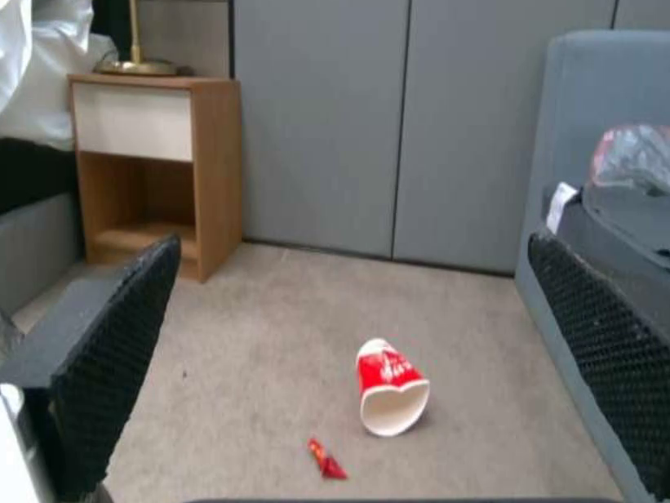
[request] What's the depth of the small red scrap in this frame? Answer in a sentence.
[reply] The z-distance from the camera to the small red scrap is 655 millimeters.
